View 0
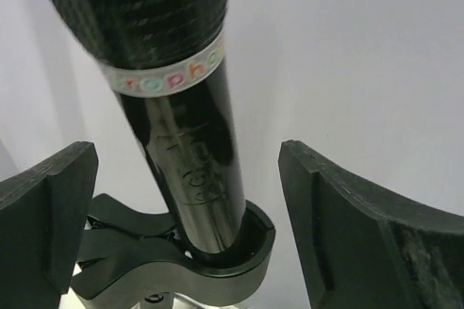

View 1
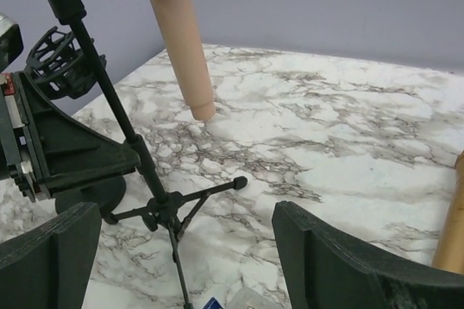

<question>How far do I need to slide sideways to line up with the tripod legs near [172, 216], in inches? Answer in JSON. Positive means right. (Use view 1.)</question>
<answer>{"right_in": -0.9}</answer>
